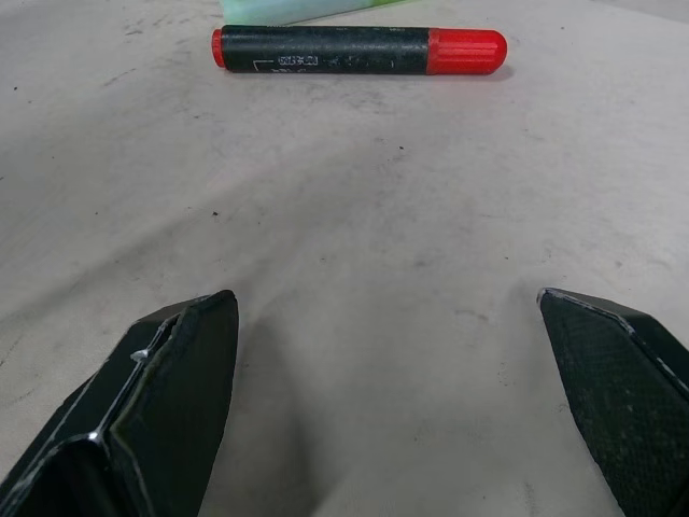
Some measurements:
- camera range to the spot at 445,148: 6 inches.
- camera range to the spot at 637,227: 5 inches.
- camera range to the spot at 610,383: 3 inches.
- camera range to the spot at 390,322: 4 inches.
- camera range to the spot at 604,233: 5 inches.
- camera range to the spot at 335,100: 6 inches.
